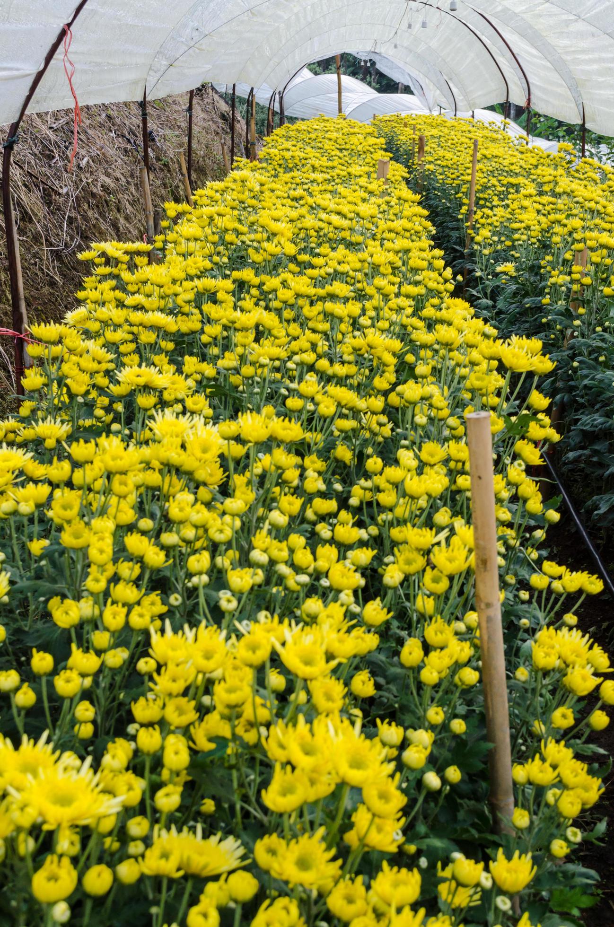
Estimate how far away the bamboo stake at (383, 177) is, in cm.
589.8
